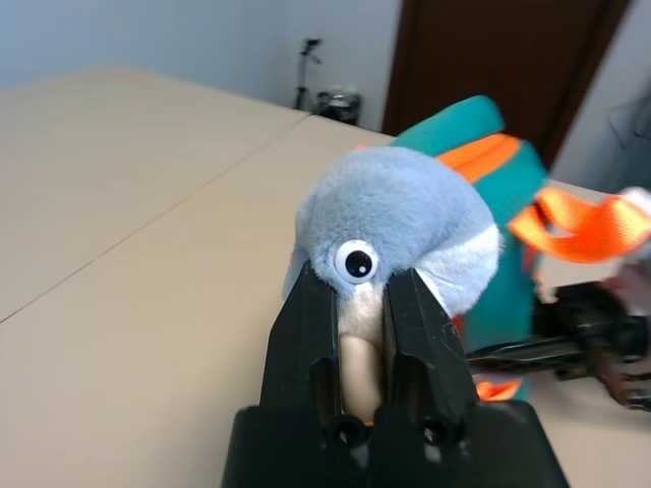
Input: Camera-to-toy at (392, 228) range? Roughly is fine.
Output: 4 in
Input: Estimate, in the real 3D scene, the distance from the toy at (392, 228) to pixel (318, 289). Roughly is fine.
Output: 1 in
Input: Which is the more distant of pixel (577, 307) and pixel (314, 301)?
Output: pixel (577, 307)
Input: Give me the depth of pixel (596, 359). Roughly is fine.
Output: 11 in
